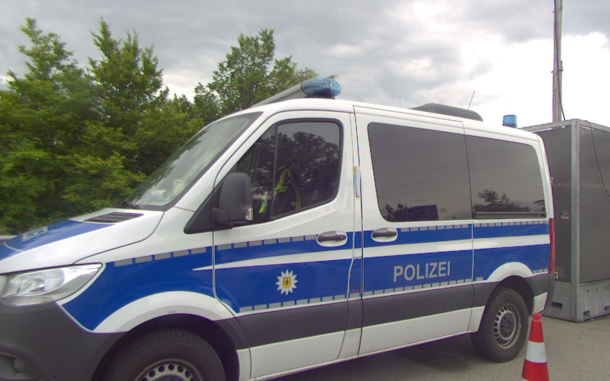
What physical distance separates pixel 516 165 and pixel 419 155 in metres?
1.47

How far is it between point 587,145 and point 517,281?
9.50ft

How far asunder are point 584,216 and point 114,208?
6136mm

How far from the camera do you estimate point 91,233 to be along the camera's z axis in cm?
257

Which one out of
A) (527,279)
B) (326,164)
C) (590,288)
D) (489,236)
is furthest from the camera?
(590,288)

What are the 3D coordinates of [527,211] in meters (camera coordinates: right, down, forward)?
(2.25, 0.20, 4.34)

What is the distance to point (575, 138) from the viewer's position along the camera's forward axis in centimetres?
592

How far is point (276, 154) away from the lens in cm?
465

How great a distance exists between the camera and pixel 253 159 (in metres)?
4.72

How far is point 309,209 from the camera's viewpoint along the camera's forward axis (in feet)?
10.4

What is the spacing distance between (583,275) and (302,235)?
487cm

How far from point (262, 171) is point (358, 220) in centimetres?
157

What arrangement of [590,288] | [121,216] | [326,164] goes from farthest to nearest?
[590,288], [326,164], [121,216]

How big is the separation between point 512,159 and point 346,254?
92.4 inches

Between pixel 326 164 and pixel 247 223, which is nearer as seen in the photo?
pixel 326 164

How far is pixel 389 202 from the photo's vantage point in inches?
136

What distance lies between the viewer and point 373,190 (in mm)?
3454

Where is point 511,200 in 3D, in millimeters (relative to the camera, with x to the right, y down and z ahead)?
(2135, 96, 4435)

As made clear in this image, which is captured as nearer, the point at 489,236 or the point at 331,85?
the point at 331,85

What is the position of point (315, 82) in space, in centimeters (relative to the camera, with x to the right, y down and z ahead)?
(8, -79, 342)

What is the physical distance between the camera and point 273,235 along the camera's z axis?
3.03 metres

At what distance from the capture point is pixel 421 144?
367cm

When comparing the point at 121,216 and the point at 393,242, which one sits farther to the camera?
the point at 393,242
